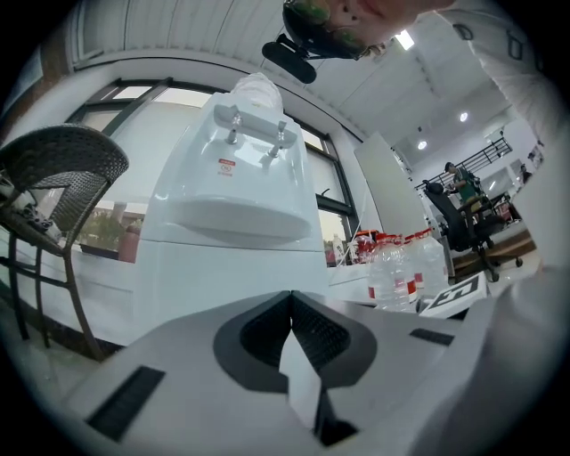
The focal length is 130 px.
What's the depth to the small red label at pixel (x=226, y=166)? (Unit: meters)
Somewhere near 0.238m.

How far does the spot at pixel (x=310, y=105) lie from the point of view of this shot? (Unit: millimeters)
Depth: 1605mm.

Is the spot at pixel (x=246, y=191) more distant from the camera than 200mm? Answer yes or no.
Yes.

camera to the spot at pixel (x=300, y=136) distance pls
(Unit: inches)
The spot at pixel (x=300, y=136) sits about 14.4in away.

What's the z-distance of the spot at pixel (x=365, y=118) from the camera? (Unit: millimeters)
Somewhere near 1926mm.

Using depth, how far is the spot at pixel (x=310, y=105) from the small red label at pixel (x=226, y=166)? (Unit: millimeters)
approx 2248mm

